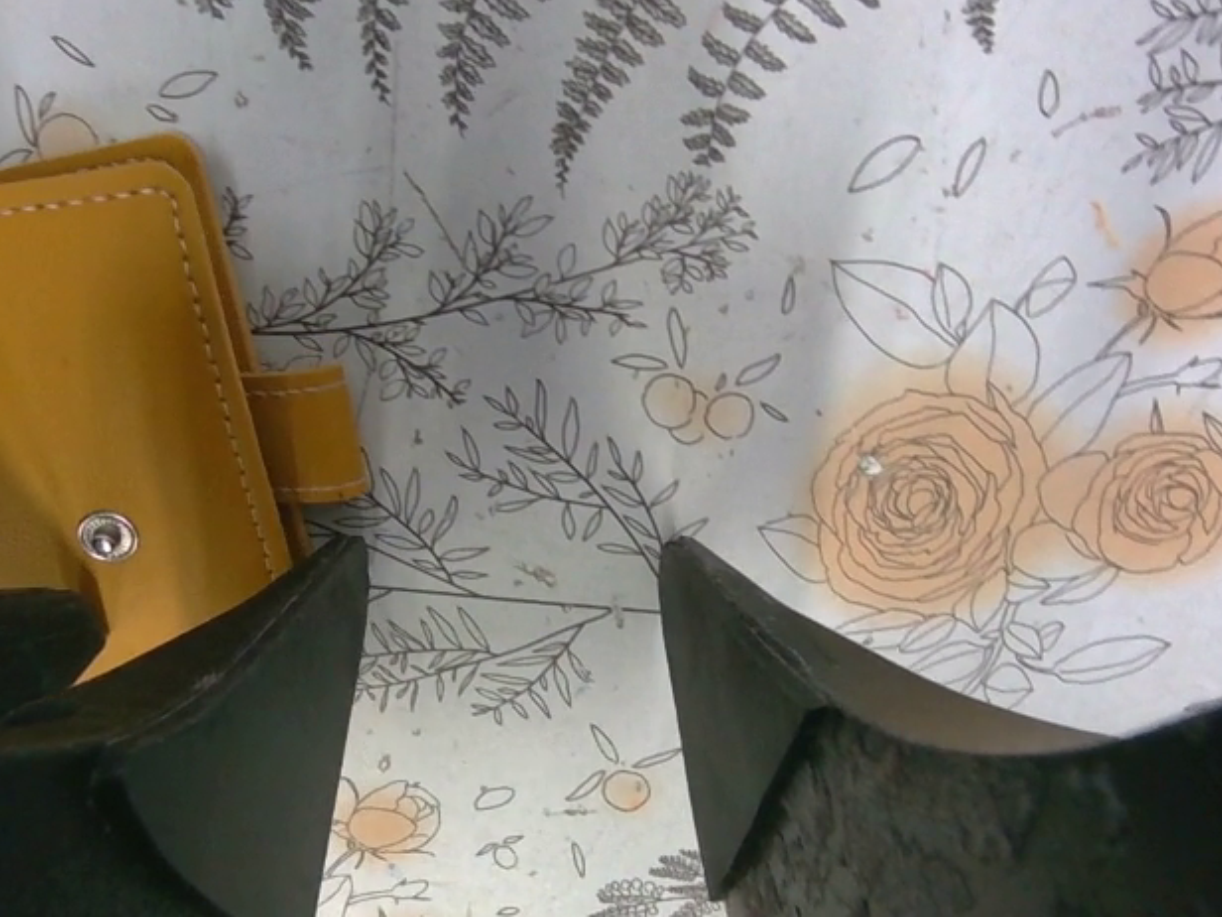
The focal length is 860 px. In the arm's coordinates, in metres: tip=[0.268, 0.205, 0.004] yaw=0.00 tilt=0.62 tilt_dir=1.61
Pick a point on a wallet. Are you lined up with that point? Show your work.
Wallet: pixel (42, 431)
Going straight down, the gripper lands at: (512, 549)
Error right in the picture ~ -0.066 m
Error up in the picture ~ 0.028 m
Picture right, in the arm's axes = (cos(yaw), sin(yaw)) = (cos(0.00), sin(0.00)) = (1.000, 0.000)
Picture up, in the arm's axes = (-sin(yaw), cos(yaw)) = (0.000, 1.000)
Move = error right * picture right + error up * picture up = -0.066 * (1.000, 0.000) + 0.028 * (0.000, 1.000) = (-0.066, 0.028) m
New position = tip + move = (0.268, 0.205) + (-0.066, 0.028) = (0.202, 0.233) m
Distance to move = sqrt((-0.066)**2 + 0.028**2) = 0.072 m
Lined up (within 0.02 m)? 0.072 >= 0.02, so no
